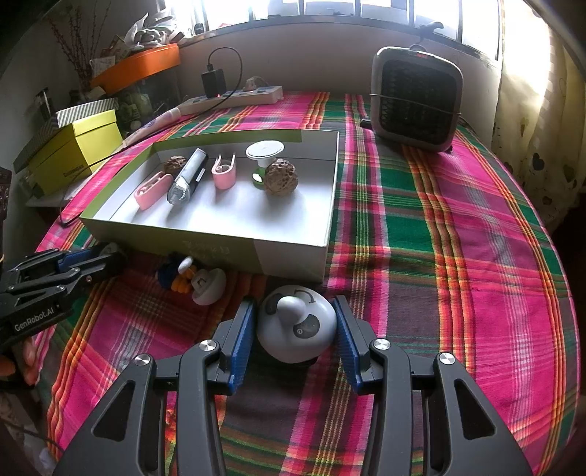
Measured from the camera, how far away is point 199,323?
125 mm

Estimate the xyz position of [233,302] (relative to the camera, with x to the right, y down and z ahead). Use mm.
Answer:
(-36, 35, 134)

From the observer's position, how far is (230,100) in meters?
0.399

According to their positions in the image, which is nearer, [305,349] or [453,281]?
[305,349]

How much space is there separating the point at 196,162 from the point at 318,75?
464mm

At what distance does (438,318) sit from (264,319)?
10.7cm

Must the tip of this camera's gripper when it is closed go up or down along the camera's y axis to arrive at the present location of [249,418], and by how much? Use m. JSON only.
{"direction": "down", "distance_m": 0.053}

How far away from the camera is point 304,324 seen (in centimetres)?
10.1

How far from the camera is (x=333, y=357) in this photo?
109mm

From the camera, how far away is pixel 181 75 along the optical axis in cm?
48.3

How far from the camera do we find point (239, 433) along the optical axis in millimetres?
84

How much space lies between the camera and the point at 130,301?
13.6 cm

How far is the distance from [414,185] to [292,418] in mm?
219

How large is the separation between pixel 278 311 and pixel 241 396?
0.172 ft

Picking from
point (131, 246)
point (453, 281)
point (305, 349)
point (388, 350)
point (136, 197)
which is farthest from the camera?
point (136, 197)

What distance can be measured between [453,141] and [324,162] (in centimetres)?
26.3

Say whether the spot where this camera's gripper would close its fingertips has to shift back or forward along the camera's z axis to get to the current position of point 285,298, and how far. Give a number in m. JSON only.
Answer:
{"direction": "back", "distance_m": 0.023}

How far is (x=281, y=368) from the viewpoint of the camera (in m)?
0.108

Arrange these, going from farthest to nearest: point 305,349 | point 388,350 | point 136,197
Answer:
point 136,197, point 305,349, point 388,350

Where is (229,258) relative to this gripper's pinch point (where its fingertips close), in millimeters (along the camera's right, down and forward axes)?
(-39, -28, 5)

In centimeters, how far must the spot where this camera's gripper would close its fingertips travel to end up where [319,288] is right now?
2.0

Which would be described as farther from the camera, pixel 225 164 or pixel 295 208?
pixel 225 164

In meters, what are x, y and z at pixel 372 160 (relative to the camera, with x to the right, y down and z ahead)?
(0.090, -0.095, 0.228)

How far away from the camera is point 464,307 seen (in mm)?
115

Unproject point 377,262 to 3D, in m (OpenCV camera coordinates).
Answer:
(0.058, 0.011, 0.144)

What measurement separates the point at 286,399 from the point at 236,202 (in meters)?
0.158

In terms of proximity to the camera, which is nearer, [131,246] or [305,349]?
[305,349]
